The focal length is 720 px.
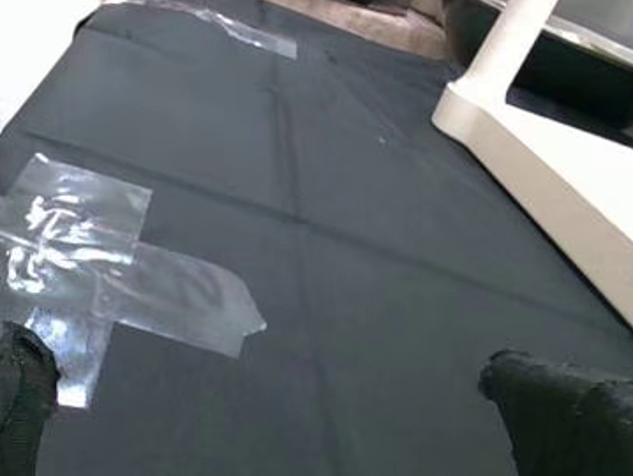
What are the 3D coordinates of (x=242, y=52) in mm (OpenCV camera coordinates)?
(-63, -155, 602)

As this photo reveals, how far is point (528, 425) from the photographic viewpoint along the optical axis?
0.097 meters

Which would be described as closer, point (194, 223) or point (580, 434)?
point (580, 434)

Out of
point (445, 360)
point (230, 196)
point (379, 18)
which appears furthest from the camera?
point (379, 18)

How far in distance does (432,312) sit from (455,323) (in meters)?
0.012

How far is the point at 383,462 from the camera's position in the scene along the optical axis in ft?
0.779

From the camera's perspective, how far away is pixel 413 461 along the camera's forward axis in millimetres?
244

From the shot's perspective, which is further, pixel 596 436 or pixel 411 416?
pixel 411 416

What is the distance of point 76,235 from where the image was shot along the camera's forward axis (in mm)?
277

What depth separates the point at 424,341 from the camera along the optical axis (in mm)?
317

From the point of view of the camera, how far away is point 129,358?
0.230m

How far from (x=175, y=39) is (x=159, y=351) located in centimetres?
38.0

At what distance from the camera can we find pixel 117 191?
0.320 metres

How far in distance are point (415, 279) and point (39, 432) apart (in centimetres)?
29.0

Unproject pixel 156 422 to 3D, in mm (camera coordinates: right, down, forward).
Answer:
(-49, 56, 211)

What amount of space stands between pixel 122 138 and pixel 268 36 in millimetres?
348

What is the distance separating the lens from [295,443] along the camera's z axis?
0.229 metres

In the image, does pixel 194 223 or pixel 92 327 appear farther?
pixel 194 223

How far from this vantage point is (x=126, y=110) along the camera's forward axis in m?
0.404

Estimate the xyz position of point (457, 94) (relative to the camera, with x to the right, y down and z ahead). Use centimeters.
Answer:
(12.0, -12.3, 64.4)

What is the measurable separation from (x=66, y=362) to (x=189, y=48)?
0.384 m

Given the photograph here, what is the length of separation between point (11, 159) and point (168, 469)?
17.8 centimetres

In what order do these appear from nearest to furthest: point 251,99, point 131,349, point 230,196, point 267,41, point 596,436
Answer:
point 596,436, point 131,349, point 230,196, point 251,99, point 267,41
